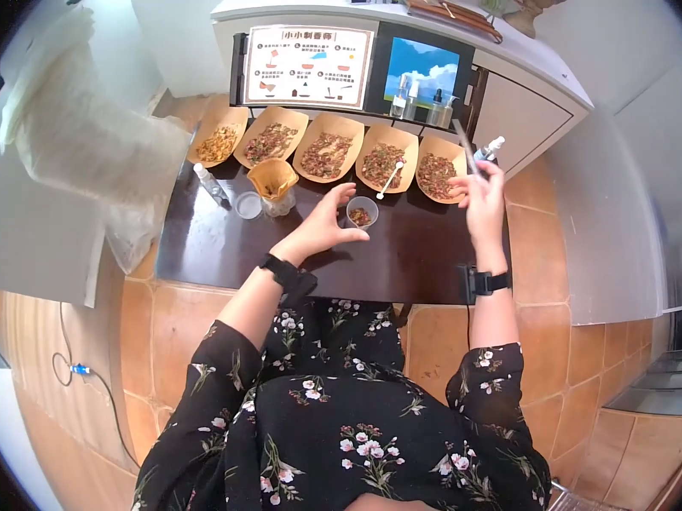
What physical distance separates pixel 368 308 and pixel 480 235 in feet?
1.035

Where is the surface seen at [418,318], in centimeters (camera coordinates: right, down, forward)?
(34.5, 28.2, 111.9)

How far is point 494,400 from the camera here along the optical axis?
0.272 m

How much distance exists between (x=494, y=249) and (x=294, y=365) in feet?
1.246

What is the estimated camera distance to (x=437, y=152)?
1.868 ft

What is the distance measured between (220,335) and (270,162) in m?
0.290

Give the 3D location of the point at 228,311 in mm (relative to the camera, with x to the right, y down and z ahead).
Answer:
(-160, 79, 340)

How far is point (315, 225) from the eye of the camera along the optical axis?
0.407m

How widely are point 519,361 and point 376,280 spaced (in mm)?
358

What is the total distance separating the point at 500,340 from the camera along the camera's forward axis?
0.322m

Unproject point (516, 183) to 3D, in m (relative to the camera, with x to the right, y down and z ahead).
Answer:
(1.155, -0.479, 1.404)

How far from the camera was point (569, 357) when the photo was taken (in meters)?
1.165

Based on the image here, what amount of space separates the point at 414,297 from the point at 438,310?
0.621 m

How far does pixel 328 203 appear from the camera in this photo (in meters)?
0.423

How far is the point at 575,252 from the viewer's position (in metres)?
1.319

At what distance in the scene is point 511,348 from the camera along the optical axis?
317 millimetres

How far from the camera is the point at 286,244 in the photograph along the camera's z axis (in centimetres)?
39.1
